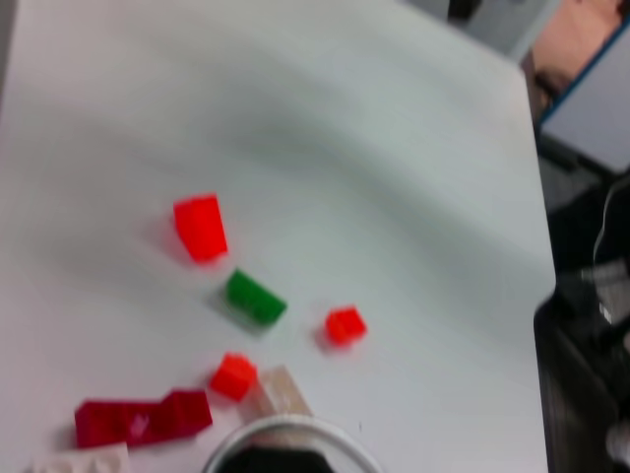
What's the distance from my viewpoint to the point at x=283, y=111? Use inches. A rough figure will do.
Approximately 17 in.
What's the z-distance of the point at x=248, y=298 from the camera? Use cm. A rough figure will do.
Depth: 29 cm.
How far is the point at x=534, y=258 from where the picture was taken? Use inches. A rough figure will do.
Close to 17 in.
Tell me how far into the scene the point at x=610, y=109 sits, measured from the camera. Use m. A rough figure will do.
Approximately 2.12 m.
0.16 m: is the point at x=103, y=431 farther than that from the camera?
Yes
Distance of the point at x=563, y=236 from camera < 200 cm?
Yes
